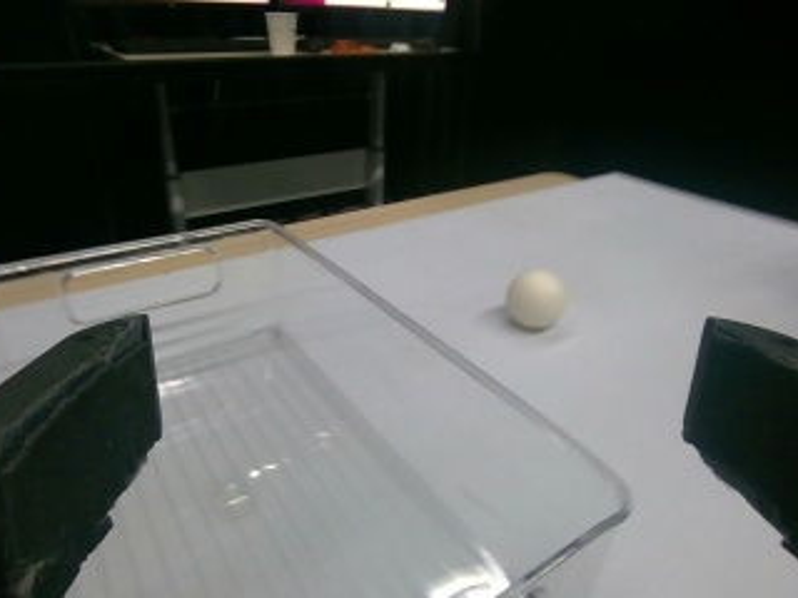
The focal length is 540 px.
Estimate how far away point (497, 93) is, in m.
1.280
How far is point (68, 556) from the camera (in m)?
0.065
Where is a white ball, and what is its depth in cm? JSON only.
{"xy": [537, 300], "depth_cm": 36.0}
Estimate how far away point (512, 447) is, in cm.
19.9
